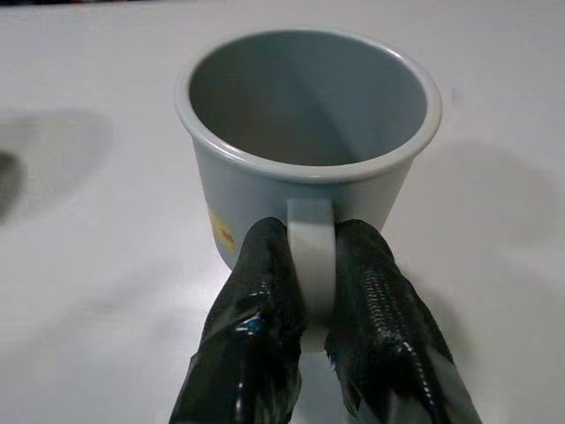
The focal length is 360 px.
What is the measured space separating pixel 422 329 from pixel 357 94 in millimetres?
106

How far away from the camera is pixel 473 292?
18.6 cm

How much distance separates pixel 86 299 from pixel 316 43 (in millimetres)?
177

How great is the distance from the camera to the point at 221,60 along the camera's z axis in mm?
123

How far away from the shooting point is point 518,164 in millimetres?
249

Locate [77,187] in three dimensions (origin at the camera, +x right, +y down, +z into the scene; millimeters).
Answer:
(-153, -15, 265)

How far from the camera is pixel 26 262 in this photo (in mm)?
219

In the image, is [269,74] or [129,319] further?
[129,319]

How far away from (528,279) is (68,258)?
263 millimetres

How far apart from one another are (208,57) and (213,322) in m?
0.09

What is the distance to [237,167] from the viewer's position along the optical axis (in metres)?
0.09

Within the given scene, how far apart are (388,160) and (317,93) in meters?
0.07

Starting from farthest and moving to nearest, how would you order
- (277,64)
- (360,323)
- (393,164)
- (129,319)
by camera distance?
(129,319), (277,64), (393,164), (360,323)

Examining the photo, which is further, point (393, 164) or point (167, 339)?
point (167, 339)

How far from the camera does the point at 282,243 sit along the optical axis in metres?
0.08

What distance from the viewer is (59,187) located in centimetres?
26.7

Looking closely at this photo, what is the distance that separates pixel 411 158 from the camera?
3.56 inches

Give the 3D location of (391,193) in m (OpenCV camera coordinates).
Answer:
(0.031, -0.004, 0.103)

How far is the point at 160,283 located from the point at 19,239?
111mm

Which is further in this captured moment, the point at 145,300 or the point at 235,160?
the point at 145,300

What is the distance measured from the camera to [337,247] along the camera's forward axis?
7.9 cm

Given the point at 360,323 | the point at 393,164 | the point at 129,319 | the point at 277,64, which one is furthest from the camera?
the point at 129,319

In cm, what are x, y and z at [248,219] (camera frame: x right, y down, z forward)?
(-1.0, 0.3, 10.6)
